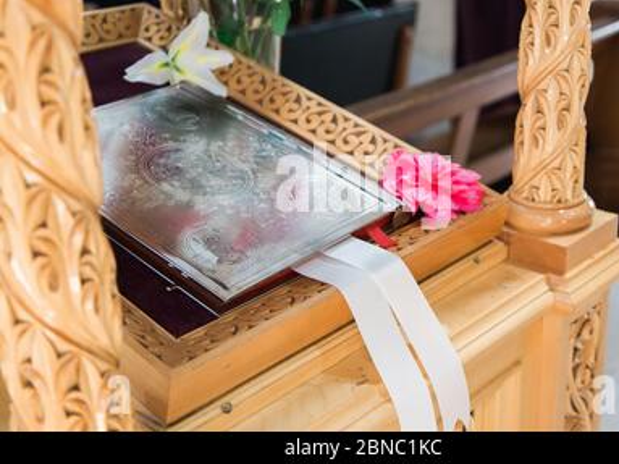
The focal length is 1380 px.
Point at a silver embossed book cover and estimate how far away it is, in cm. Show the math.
Position in the image: (223, 189)
Endpoints: (104, 151), (385, 215)
Apparent span = √((385 - 104)² + (215 - 151)²) = 288 px
Physical span ≈ 32.8 cm
Depth = focal length × physical span / apparent span = 1380 × 32.8 / 288 = 157.2 cm
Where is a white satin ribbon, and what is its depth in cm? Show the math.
Position in the image: (414, 325)
Endpoints: (354, 238), (469, 419)
Apparent span = √((469 - 354)² + (419 - 238)²) = 214 px
Physical span ≈ 22.8 cm
Depth = focal length × physical span / apparent span = 1380 × 22.8 / 214 = 147.0 cm
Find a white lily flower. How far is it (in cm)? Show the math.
Position in the image: (185, 60)
Endpoints: (125, 76), (228, 52)
Apparent span = √((228 - 125)² + (76 - 52)²) = 106 px
Physical span ≈ 13.0 cm
Depth = focal length × physical span / apparent span = 1380 × 13.0 / 106 = 169.2 cm
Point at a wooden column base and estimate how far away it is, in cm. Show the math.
Position in the image: (561, 244)
Endpoints: (511, 256), (618, 230)
Apparent span = √((618 - 511)² + (256 - 230)²) = 110 px
Physical span ≈ 13.2 cm
Depth = focal length × physical span / apparent span = 1380 × 13.2 / 110 = 165.6 cm
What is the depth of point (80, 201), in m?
1.18
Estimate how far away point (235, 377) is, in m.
1.39
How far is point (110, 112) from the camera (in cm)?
166.9
